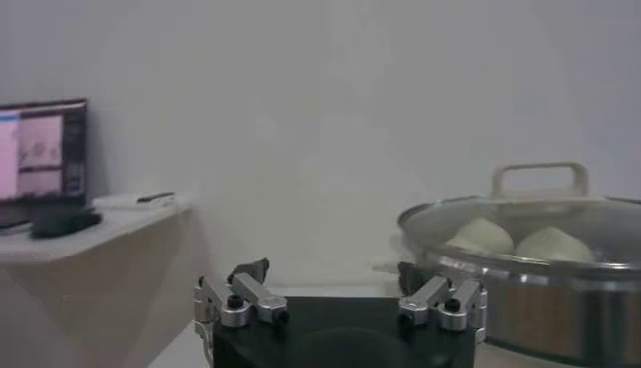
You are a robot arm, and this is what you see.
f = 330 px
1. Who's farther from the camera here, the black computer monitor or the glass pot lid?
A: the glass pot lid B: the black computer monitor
B
